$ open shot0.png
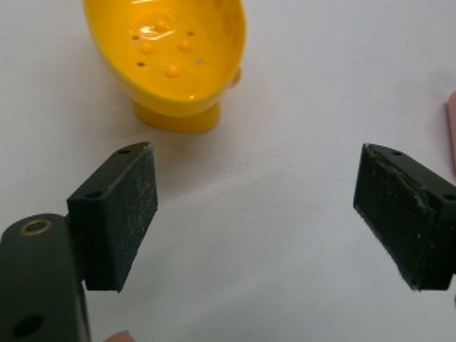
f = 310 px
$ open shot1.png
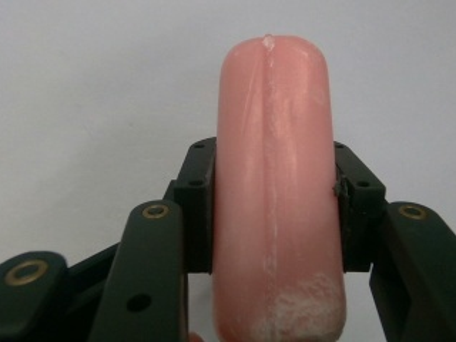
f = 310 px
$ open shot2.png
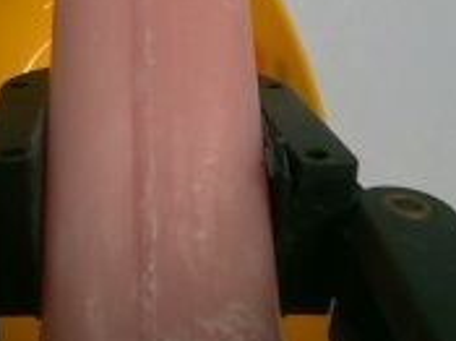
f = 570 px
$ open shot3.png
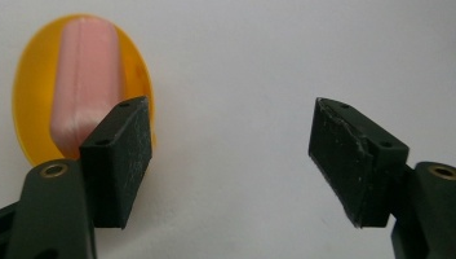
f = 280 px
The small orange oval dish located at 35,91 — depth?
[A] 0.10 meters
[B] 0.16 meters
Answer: [B]
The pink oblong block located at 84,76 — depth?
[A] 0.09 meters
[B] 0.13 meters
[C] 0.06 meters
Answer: [B]
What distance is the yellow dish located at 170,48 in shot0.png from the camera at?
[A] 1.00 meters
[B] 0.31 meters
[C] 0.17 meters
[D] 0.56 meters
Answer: [C]
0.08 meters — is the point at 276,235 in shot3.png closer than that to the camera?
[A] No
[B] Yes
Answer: [A]
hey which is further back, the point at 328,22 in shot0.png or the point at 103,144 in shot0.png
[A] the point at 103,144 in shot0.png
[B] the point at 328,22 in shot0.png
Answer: [B]
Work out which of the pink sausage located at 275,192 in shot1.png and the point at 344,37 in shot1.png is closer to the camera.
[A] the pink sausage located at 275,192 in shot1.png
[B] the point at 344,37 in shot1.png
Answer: [A]
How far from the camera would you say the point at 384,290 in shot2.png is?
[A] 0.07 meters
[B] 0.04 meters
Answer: [A]
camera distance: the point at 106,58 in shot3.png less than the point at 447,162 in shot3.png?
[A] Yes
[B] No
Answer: [A]
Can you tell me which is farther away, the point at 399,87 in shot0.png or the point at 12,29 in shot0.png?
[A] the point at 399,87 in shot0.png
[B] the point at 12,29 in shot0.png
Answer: [A]
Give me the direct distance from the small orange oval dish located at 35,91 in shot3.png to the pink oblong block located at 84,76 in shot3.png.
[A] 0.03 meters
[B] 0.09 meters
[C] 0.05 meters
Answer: [C]
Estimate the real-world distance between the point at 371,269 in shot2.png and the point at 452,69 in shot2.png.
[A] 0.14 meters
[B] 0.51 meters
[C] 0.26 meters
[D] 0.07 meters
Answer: [A]
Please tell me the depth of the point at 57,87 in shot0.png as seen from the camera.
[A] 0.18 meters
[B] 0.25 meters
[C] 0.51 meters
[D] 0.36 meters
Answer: [A]
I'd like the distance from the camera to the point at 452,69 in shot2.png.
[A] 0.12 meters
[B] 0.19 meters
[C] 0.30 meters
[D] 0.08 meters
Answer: [B]
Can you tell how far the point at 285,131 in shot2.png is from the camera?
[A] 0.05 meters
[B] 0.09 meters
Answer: [B]
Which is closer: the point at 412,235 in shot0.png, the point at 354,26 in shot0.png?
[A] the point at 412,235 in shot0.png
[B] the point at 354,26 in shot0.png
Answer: [A]
